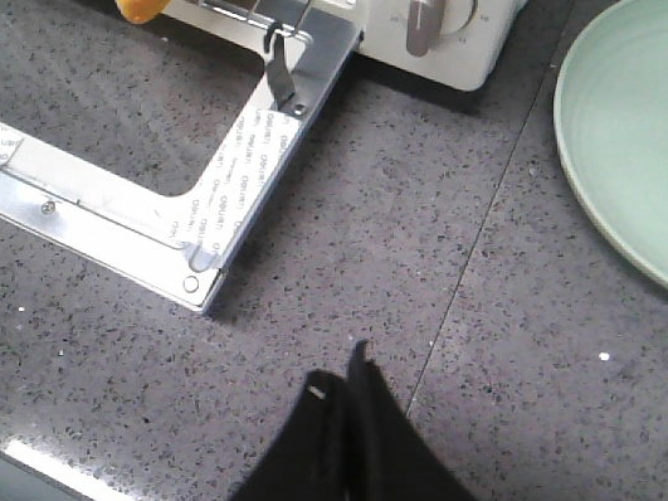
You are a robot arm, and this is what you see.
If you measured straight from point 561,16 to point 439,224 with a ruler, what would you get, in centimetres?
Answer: Around 15.8 cm.
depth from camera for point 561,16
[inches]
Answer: Around 14.4 in.
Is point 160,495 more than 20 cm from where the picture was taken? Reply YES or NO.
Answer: YES.
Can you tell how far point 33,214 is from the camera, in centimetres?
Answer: Around 26.9 cm.
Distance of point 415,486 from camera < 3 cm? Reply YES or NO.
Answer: NO.
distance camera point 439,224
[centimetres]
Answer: Around 31.1 cm.
